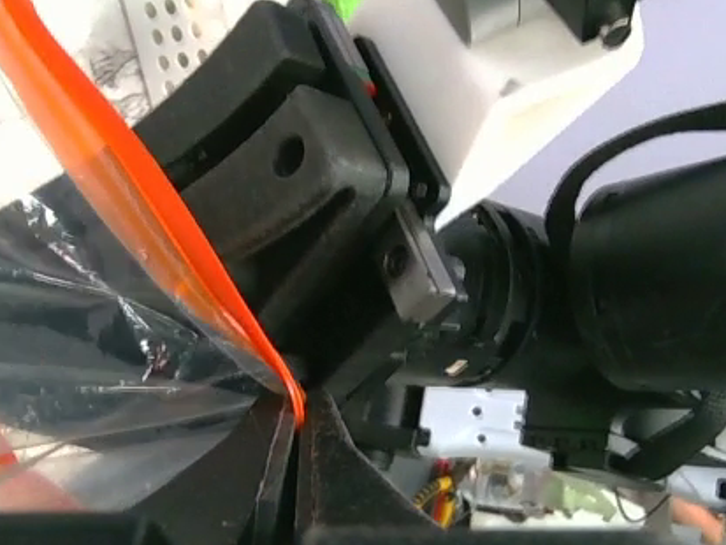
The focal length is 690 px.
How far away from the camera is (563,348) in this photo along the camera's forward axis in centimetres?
20.0

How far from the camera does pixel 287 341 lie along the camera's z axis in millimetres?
148

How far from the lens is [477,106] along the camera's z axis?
12.9 cm

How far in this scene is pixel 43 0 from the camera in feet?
1.212

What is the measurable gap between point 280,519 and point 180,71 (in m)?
0.382

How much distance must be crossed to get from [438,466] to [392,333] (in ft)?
2.697

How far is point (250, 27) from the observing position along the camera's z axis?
0.137 metres

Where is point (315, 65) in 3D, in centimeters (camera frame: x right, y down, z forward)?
(-0.9, -4.0, 13.6)

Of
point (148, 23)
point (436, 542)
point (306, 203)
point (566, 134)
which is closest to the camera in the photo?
point (436, 542)

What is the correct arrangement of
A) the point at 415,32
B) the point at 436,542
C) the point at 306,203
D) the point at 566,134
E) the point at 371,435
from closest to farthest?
the point at 436,542
the point at 306,203
the point at 415,32
the point at 371,435
the point at 566,134

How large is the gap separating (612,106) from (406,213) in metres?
0.589

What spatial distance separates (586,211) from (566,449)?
8.8cm

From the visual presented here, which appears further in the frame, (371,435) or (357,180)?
(371,435)

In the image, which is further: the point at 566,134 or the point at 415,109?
the point at 566,134

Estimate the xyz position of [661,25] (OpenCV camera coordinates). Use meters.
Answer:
(0.250, -0.206, 0.601)

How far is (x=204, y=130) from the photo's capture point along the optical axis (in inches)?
5.46

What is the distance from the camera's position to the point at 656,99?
634mm

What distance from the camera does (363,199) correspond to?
12.1 cm

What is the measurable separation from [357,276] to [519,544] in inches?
4.25

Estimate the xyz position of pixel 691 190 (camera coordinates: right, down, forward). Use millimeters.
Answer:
(73, -18, 158)

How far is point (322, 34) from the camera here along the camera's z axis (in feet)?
0.466

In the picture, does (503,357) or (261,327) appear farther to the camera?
(503,357)

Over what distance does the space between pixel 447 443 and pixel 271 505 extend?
15.66 inches
